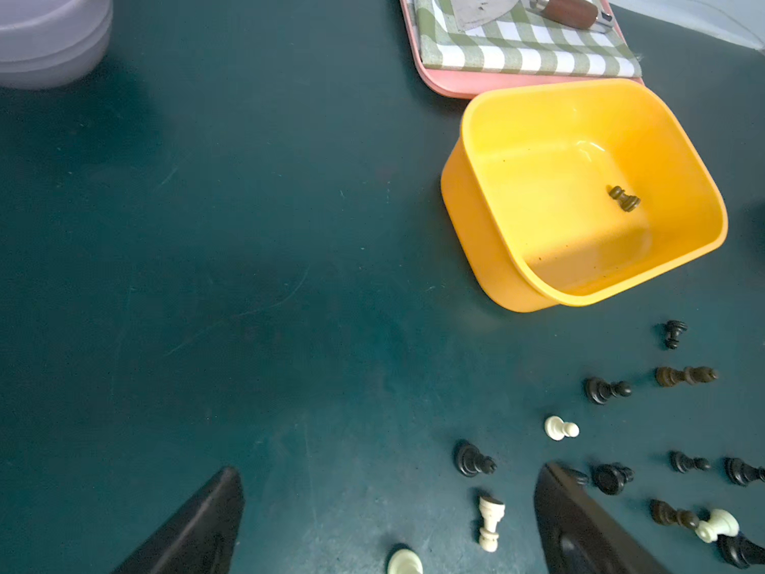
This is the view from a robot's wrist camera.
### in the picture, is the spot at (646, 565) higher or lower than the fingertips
Lower

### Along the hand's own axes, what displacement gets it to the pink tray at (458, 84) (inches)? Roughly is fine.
Right by 3 inches, up by 4 inches, forward by 13 inches

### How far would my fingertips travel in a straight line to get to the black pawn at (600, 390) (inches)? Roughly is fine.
10 inches

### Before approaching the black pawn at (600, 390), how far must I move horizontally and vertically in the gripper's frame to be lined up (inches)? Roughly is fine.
Right by 7 inches, down by 4 inches

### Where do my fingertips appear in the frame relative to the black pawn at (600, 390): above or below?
Below

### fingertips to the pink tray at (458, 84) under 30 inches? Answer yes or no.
Yes

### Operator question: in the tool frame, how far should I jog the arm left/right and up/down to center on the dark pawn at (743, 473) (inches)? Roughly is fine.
Right by 12 inches, down by 7 inches

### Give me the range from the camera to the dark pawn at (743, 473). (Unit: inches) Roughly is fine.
11 inches

